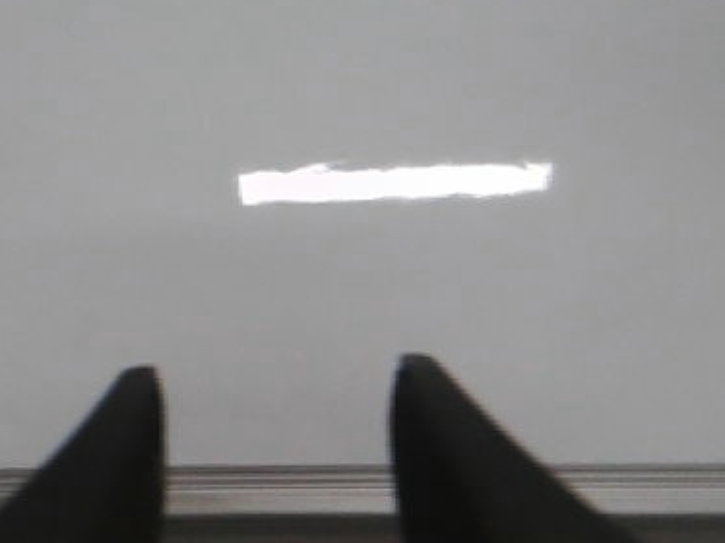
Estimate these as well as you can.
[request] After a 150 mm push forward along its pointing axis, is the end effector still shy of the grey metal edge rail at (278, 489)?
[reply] Yes
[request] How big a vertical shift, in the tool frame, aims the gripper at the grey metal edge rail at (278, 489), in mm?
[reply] Looks like 166 mm down.
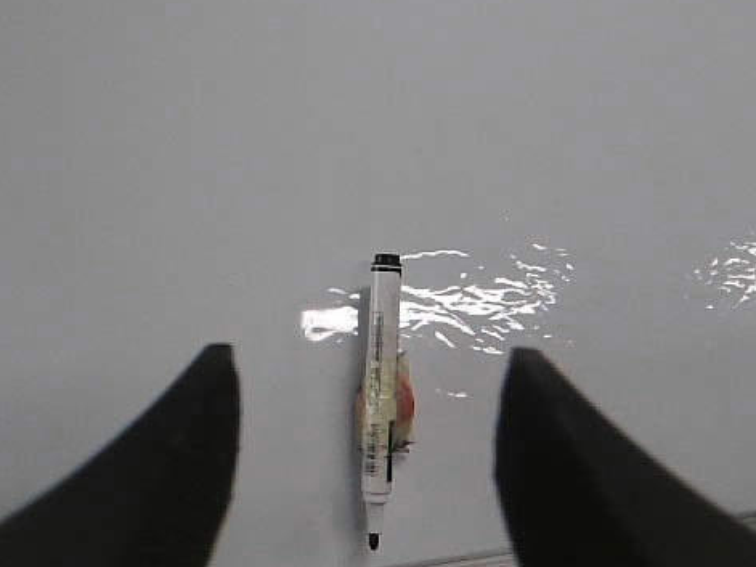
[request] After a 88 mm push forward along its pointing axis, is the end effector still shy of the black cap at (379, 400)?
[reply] Yes
